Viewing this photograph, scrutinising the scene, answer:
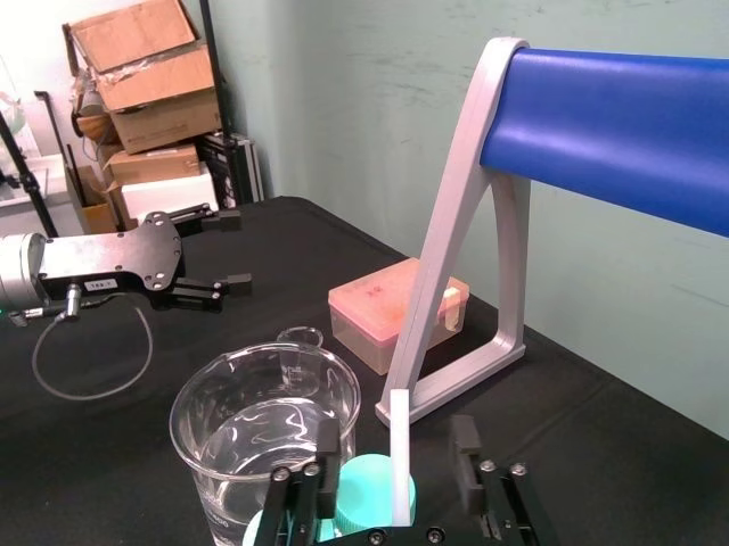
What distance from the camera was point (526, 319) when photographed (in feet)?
2.753

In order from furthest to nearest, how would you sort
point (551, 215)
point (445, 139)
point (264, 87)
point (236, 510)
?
1. point (264, 87)
2. point (445, 139)
3. point (551, 215)
4. point (236, 510)

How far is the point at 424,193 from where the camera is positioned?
97.3 cm

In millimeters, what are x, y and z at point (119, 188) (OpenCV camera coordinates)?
(-914, -337, 1628)

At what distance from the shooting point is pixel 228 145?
3.508 ft

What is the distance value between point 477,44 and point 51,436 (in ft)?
2.534

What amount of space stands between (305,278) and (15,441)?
1.059 feet

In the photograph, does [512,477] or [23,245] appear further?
[23,245]

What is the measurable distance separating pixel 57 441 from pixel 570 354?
0.454m

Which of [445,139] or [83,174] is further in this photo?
[83,174]

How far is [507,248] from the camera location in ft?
1.188

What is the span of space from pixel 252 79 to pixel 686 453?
62.51 inches

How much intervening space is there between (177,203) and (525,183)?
61.65 inches

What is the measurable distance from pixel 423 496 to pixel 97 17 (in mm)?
1780

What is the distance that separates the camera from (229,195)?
173.4cm

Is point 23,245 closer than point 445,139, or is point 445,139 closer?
point 23,245

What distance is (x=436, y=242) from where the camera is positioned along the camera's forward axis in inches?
11.92

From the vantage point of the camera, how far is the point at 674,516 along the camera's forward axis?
29.4 centimetres

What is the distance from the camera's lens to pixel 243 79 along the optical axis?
1.599 meters

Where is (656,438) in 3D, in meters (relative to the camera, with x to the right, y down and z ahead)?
(0.225, 0.124, 0.347)

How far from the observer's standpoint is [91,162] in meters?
2.239

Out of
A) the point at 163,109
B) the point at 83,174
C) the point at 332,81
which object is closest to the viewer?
the point at 332,81

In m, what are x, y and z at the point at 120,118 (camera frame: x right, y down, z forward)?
(-0.873, -0.567, 1.558)
